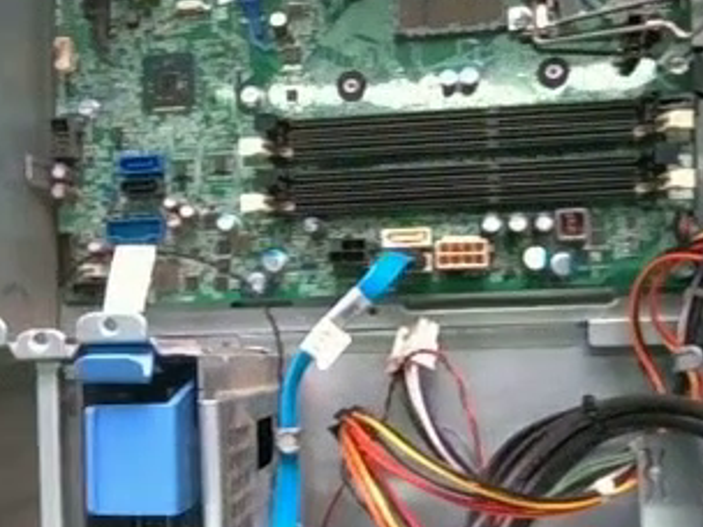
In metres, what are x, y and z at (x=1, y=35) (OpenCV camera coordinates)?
(-0.129, -0.083, 0.338)

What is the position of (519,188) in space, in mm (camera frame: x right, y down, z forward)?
(61, -27, 339)

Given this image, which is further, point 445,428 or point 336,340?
point 445,428

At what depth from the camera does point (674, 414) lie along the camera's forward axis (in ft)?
0.901

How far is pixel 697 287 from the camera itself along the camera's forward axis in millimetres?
320

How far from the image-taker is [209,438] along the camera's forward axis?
21.8 centimetres

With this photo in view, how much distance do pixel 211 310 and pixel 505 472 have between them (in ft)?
0.431

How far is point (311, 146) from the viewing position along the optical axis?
1.147ft

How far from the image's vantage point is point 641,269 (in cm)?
33.9

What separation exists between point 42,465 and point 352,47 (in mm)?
208

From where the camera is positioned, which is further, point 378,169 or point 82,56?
point 82,56

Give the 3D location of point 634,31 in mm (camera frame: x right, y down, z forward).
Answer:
(100, -82, 337)

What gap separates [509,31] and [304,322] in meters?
0.134

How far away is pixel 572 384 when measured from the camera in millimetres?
348

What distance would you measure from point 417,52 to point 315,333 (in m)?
0.123

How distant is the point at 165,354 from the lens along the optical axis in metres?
0.214

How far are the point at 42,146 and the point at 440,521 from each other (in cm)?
21.4

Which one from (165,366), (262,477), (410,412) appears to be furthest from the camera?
(410,412)

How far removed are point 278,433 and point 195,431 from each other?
0.070 meters

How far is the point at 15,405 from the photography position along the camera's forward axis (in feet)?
1.075

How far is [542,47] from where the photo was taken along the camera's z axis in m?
0.349

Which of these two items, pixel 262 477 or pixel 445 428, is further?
pixel 445 428

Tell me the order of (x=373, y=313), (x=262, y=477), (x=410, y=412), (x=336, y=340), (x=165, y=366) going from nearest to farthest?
(x=165, y=366), (x=262, y=477), (x=336, y=340), (x=410, y=412), (x=373, y=313)
